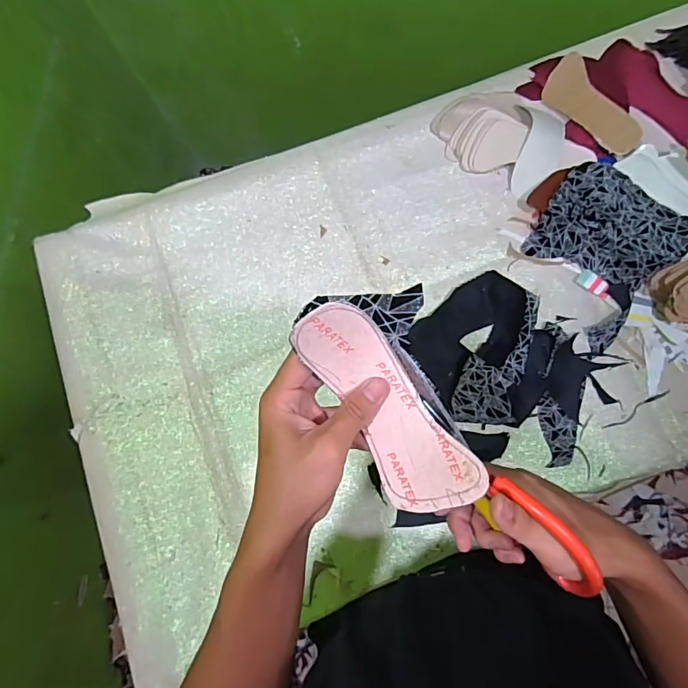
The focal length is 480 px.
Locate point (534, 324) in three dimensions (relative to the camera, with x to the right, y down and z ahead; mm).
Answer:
(253, -25, 611)

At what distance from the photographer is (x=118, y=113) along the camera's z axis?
1.093 metres

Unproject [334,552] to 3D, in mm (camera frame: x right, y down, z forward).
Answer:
(-10, 251, 581)

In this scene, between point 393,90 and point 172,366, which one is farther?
point 393,90

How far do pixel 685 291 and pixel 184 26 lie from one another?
1071 millimetres

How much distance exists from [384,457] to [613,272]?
0.454 metres

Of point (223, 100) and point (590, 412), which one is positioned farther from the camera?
point (223, 100)

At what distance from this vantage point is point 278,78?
113.2 cm

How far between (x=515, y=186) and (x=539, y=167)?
0.132ft

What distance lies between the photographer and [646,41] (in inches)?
26.46

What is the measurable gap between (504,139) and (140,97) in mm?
894

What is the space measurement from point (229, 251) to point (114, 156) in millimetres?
609

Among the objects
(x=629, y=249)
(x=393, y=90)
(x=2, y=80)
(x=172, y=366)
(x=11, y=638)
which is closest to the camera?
(x=629, y=249)

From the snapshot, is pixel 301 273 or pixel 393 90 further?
pixel 393 90

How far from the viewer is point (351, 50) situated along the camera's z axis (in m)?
1.020

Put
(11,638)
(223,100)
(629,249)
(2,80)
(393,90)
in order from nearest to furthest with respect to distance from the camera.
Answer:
(629,249)
(2,80)
(11,638)
(393,90)
(223,100)

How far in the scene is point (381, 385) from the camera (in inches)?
12.61

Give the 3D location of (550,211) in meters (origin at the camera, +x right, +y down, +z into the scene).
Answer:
(0.272, -0.174, 0.606)

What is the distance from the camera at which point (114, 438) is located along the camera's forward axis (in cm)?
63.2

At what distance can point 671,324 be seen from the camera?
0.591 metres

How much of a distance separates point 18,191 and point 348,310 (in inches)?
33.04

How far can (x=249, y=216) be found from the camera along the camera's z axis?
693mm

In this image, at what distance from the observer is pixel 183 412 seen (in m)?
0.642
